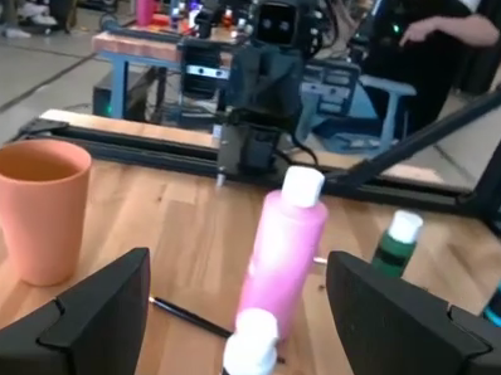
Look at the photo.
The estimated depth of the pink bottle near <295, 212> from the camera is 302 mm.
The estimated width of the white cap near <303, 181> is 27 mm.
